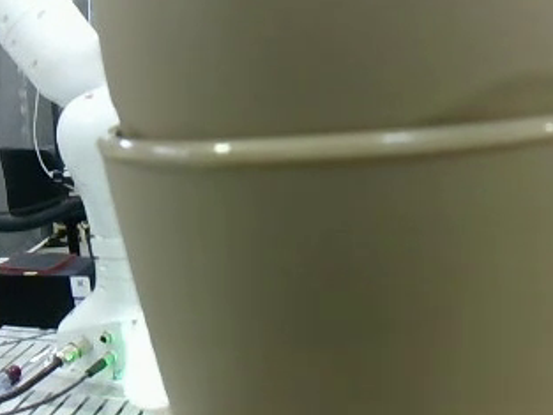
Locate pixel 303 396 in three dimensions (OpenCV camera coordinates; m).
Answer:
(0.003, 0.021, 0.067)

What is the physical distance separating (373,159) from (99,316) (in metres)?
0.839

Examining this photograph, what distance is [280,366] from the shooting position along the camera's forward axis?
0.067m

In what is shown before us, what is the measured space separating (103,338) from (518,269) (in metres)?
0.824

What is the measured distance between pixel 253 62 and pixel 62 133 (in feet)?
2.353

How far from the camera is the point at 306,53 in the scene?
5.6 centimetres

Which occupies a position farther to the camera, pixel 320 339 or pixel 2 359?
pixel 2 359

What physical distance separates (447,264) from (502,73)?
0.019 meters

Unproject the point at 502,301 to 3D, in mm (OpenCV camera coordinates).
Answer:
(23, 10, 61)

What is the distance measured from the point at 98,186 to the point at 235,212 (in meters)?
0.734

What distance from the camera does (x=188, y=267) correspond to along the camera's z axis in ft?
0.221

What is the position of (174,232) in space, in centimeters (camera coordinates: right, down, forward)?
(-1.1, 0.3, 6.6)

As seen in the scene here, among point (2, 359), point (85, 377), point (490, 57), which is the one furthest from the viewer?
point (2, 359)

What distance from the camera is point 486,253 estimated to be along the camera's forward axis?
0.059 meters

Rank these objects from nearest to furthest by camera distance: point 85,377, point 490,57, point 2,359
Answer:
point 490,57 → point 85,377 → point 2,359

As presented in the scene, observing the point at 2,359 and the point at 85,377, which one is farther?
the point at 2,359

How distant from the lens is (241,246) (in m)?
0.063

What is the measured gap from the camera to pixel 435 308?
0.061m

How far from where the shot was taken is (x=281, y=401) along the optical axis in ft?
0.225

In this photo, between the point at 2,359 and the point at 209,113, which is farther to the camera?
the point at 2,359

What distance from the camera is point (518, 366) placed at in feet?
0.212

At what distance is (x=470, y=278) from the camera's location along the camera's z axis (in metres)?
0.060
